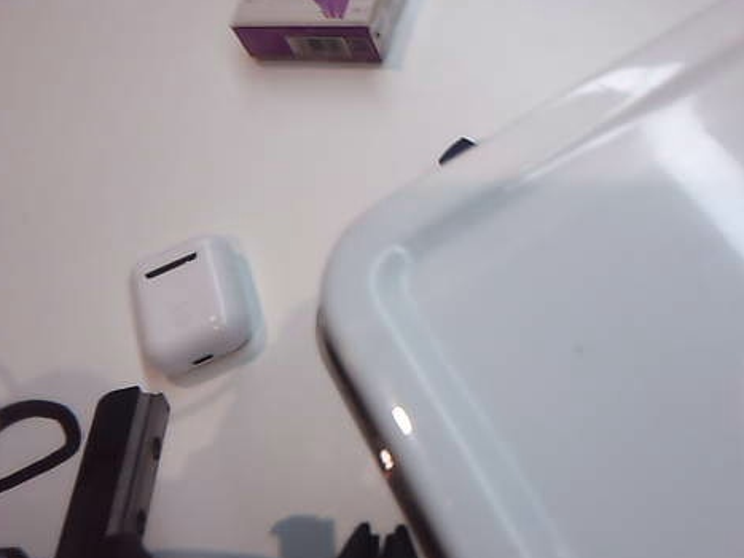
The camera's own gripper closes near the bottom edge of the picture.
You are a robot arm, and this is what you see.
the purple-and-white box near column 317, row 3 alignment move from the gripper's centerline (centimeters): 6 to the left, 1 up
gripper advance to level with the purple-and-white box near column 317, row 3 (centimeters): 31
